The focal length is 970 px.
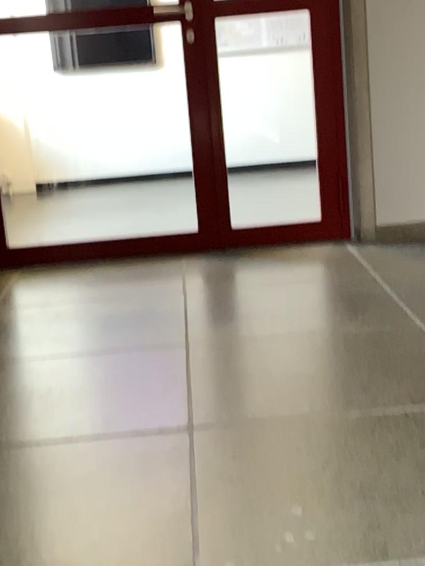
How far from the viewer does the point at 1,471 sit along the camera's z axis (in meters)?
2.15

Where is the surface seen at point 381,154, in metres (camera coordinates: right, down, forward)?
(0.74, -0.56, 4.21)

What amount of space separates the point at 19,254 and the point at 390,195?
165 cm

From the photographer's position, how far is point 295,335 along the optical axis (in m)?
2.96

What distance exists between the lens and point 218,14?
4.08 metres

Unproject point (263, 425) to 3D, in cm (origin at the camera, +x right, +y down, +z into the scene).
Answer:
(12, 34, 230)

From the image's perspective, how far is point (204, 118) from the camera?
4.16 m

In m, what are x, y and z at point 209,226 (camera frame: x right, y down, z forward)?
(-0.01, -0.25, 4.26)

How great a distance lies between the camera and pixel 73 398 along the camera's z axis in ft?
8.42

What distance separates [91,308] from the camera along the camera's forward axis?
3.48m

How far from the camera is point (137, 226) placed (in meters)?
4.39

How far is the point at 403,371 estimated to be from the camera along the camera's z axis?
2589 millimetres

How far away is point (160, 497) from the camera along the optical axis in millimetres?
1970
